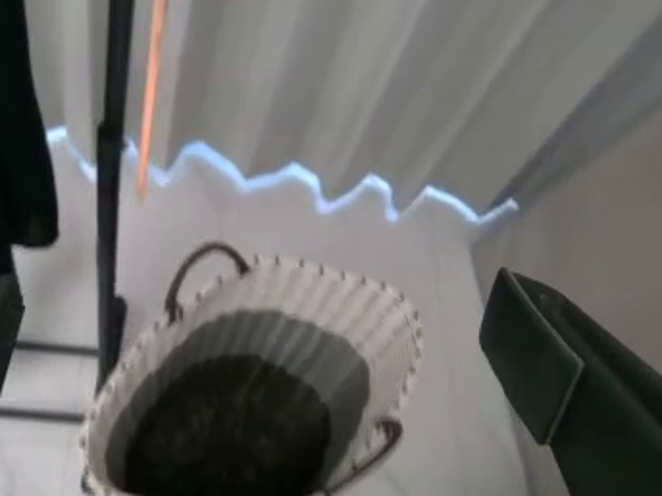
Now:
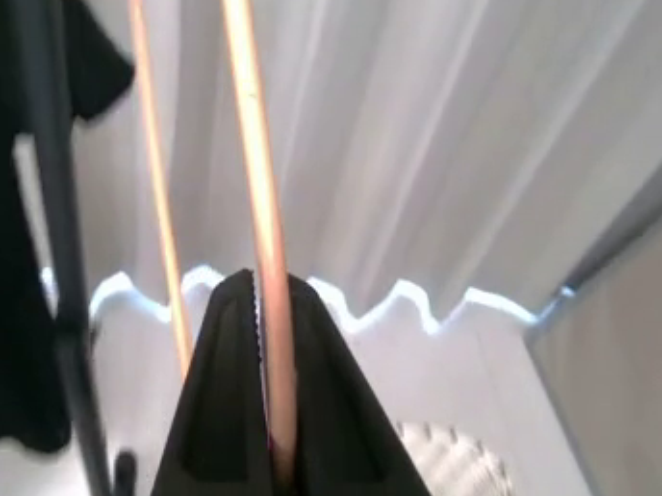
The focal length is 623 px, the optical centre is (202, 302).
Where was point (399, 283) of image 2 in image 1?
[368, 177]
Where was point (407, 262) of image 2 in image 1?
[376, 160]
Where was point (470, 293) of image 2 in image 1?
[427, 189]
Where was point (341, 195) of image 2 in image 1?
[324, 91]
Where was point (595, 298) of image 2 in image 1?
[531, 213]
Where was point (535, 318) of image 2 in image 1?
[479, 219]
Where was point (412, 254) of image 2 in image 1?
[382, 154]
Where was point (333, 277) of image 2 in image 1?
[312, 165]
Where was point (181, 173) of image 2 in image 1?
[188, 56]
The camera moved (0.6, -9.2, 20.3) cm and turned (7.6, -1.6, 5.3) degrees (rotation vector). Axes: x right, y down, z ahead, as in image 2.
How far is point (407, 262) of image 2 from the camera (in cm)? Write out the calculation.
Match in image 1: (376, 160)
Lens distortion: small
With the camera's turn undone = (376, 160) rotated by (-7.6, 1.6, -5.3) degrees = (381, 228)
Shift in y = 228 - 262 = -34 px
Pixels from centre = 228 - 302 = -74 px
Depth = (focal length × move down - pixels from centre × move ahead) / shift = (623 × (-9.2) - (-74) × 20.3) / (-34) = (-5731.6 - (-1502.2)) / (-34) = -4229.4 / (-34) = 124.4 cm
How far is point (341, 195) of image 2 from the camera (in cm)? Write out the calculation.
Match in image 1: (324, 91)
Lens distortion: small
With the camera's turn undone = (324, 91) rotated by (-7.6, 1.6, -5.3) degrees = (322, 168)
Shift in y = 168 - 195 = -27 px
Pixels from centre = 168 - 302 = -134 px
Depth = (focal length × move down - pixels from centre × move ahead) / shift = (623 × (-9.2) - (-134) × 20.3) / (-27) = (-5731.6 - (-2720.2)) / (-27) = -3011.4 / (-27) = 111.5 cm
